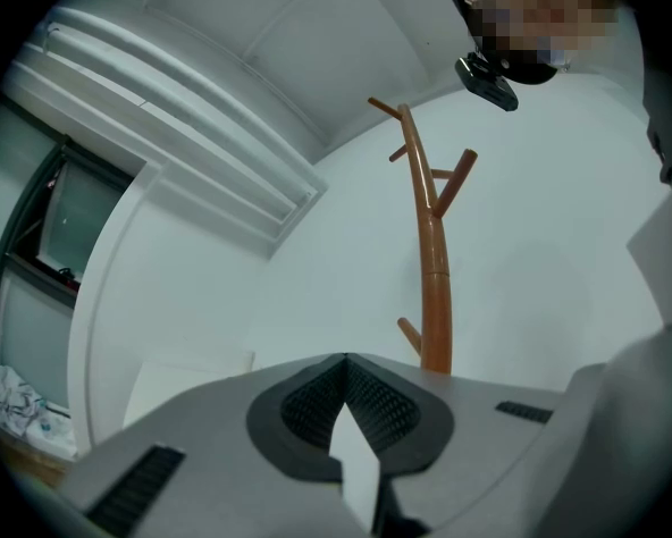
**Question:** Is pixel (278,246) or is pixel (497,276) the farther one from the camera?
**Answer:** pixel (278,246)

**Question:** Which is closer: pixel (473,225), pixel (278,304)?
**Answer:** pixel (473,225)

**Question:** What's the range from the camera to pixel (332,129)? A rough figure will do.
**Answer:** 1.62m

**Question:** Can you estimate how far pixel (332,129) is from pixel (497,276)? A rough figure will do.
**Answer:** 2.10m

**Question:** Estimate the distance that separates pixel (473,225) and pixel (278,304). A rough figure will do.
**Answer:** 0.93m

**Question:** how far apart pixel (255,171) and pixel (278,246)
A rough figure will do.
**Answer:** 0.51m

